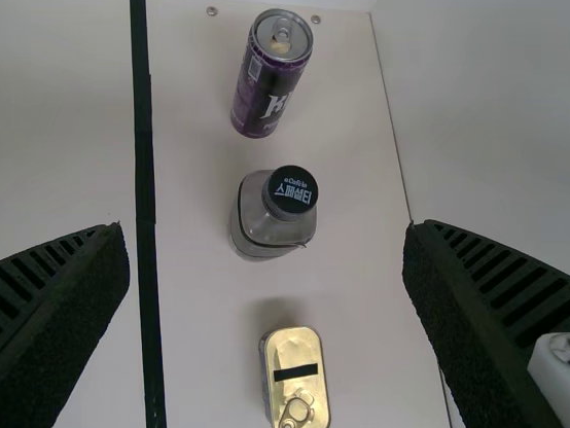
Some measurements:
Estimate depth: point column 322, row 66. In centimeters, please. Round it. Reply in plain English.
Along the camera's viewing axis, point column 322, row 66 is 53 centimeters out.
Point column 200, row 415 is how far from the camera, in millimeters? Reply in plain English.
Along the camera's viewing axis, point column 200, row 415 is 392 millimeters out.
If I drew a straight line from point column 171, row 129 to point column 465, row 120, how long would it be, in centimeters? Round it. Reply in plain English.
The 3D distance between point column 171, row 129 and point column 465, row 120 comes to 32 centimeters.
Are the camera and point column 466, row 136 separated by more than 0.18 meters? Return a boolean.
True
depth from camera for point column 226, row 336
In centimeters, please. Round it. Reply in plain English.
The z-distance from the camera to point column 226, row 336 is 42 centimeters.
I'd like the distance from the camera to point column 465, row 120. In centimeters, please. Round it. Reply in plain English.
The range from the camera to point column 465, row 120 is 41 centimeters.
